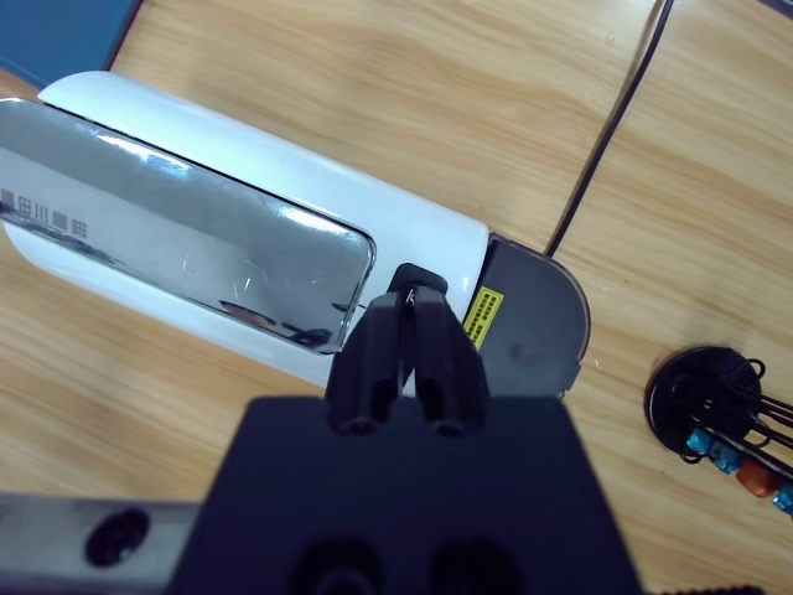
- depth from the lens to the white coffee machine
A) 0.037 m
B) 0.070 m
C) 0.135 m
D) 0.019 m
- C
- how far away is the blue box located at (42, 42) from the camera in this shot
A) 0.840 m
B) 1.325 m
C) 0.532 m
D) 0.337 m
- D
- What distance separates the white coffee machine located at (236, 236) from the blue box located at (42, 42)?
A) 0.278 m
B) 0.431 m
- B
